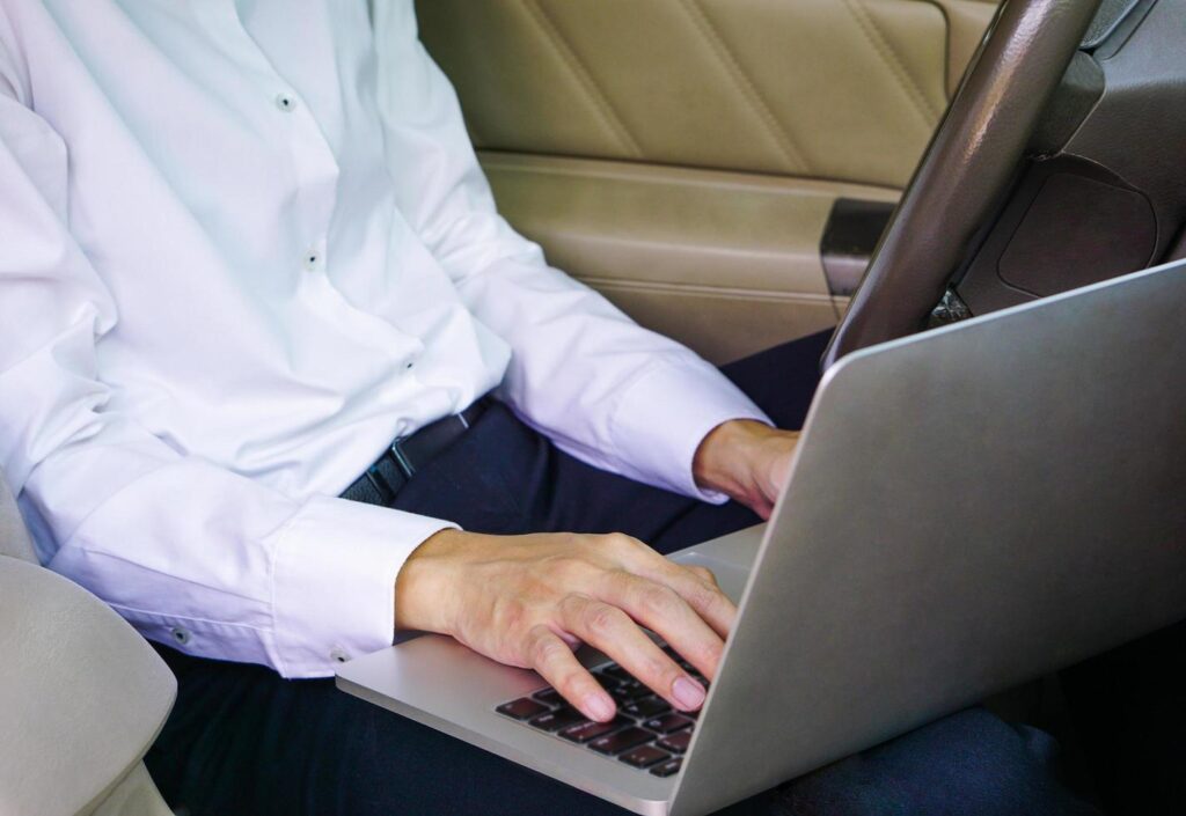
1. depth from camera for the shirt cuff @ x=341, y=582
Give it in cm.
approximately 112.4 centimetres
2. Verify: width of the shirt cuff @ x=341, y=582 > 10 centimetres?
no
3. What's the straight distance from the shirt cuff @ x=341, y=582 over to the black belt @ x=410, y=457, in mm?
approximately 219 millimetres
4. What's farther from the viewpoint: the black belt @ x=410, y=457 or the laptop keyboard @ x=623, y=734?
the black belt
